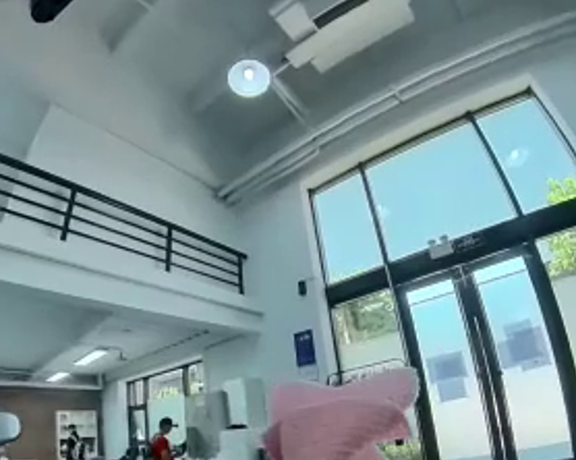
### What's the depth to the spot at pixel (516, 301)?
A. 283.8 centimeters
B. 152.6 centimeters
A

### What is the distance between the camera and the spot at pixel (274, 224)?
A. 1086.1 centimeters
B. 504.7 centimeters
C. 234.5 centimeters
B

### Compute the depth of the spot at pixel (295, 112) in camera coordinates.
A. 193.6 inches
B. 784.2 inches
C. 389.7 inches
A

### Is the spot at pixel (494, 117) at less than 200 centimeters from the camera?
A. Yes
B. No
B

